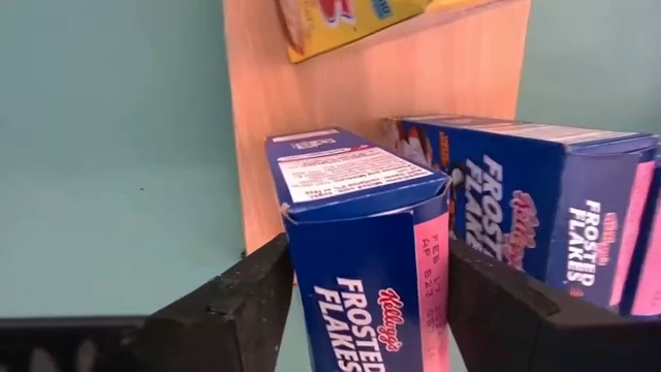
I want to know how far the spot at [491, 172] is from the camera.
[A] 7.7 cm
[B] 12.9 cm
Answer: B
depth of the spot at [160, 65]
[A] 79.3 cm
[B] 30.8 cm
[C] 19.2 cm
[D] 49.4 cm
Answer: C
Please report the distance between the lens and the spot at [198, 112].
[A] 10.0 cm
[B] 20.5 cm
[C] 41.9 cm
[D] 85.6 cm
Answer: B
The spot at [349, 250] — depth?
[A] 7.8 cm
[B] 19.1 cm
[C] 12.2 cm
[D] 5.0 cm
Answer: A
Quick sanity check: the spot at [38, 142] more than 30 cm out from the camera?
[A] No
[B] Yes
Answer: A
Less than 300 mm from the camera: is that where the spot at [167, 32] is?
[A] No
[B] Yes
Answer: B
